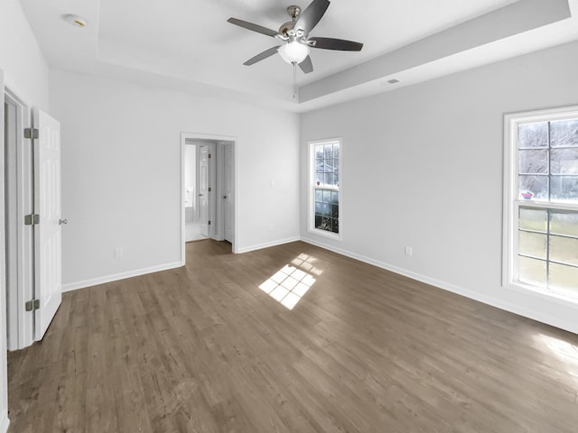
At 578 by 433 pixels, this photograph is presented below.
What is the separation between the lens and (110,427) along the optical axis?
1.63 metres

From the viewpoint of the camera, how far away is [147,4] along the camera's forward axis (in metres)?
2.58

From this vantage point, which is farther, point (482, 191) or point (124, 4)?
point (482, 191)

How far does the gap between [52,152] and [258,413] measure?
2.96 metres

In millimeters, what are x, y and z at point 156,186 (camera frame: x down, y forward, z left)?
(-440, 4168, 1922)

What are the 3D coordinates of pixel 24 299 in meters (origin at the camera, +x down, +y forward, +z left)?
(0.68, 2.35, 2.16)

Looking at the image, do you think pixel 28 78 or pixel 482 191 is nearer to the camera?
pixel 28 78

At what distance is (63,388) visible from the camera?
192 centimetres

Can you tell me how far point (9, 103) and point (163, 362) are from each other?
2355 mm

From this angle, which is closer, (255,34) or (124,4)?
(124,4)

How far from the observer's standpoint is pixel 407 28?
2941 millimetres

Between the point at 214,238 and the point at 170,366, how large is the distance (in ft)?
14.1

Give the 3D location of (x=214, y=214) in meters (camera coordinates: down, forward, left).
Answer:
(-0.05, 6.31, 1.64)

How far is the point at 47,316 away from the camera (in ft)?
8.66

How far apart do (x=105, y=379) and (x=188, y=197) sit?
7.10 meters

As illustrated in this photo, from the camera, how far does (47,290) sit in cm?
264

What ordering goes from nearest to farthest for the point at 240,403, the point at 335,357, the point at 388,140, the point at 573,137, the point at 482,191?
the point at 240,403 < the point at 335,357 < the point at 573,137 < the point at 482,191 < the point at 388,140

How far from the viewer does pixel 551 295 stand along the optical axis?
2.81 m

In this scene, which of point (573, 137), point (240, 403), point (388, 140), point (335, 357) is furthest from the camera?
point (388, 140)

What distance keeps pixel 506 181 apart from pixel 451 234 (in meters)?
0.85

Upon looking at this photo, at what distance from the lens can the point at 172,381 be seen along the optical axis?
2.01 metres

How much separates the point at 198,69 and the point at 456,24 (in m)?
3.04

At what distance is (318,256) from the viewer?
501 cm
